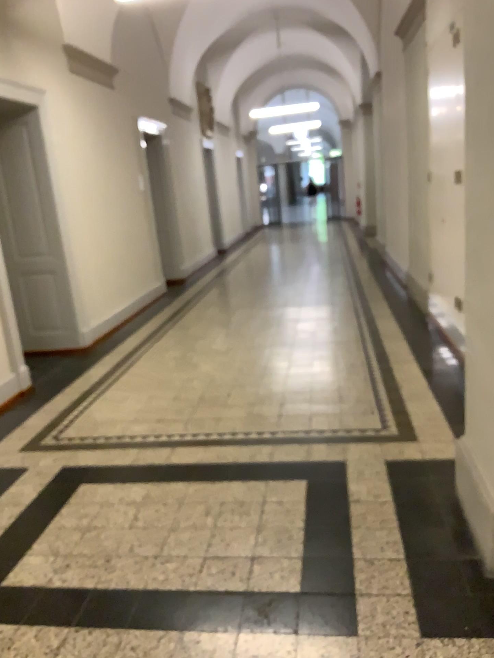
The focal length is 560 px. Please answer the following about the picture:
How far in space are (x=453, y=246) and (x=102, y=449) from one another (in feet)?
9.55

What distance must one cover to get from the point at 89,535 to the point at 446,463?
70.7 inches

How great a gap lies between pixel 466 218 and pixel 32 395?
142 inches

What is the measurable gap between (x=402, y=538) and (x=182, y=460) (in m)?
1.33

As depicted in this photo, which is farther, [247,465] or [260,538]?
[247,465]

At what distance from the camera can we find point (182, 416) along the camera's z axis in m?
3.77

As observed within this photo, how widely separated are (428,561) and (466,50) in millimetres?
1893

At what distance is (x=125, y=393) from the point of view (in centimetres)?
431

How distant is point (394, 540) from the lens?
2.30m

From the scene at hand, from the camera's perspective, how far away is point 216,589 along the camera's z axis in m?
2.11

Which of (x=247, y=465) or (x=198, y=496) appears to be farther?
(x=247, y=465)

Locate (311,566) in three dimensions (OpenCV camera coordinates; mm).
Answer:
(255, 937, 2192)

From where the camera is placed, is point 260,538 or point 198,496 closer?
point 260,538

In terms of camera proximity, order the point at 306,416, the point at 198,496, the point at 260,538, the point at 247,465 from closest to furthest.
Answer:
the point at 260,538, the point at 198,496, the point at 247,465, the point at 306,416

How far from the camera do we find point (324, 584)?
6.85 feet

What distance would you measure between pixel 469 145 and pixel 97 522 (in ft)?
7.42

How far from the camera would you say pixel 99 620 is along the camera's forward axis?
201 centimetres

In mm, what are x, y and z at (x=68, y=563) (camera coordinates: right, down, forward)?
(-746, 984, 2331)

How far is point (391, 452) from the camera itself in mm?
3017

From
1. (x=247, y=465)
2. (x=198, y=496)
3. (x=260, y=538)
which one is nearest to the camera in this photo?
(x=260, y=538)

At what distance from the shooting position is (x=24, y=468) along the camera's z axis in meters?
3.25

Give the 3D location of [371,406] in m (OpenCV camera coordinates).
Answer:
(0.82, 0.51, 3.65)

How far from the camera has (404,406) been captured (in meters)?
3.59
